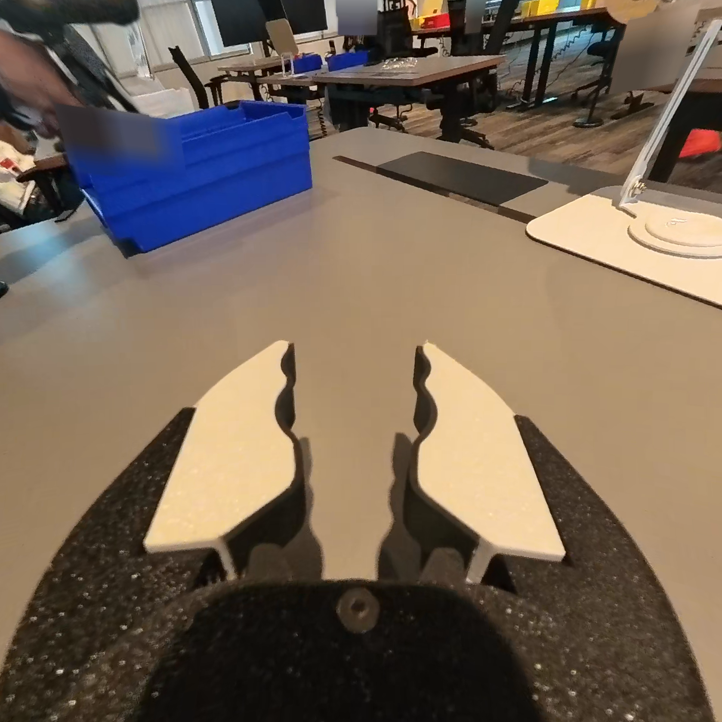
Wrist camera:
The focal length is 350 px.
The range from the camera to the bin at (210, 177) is 17.2 in.
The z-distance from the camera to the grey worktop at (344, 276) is 13.5 in.
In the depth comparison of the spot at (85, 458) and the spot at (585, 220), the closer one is the spot at (85, 458).
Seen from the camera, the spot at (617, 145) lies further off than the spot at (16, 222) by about 46.8 in.
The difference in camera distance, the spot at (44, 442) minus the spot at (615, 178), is -7.8 in.
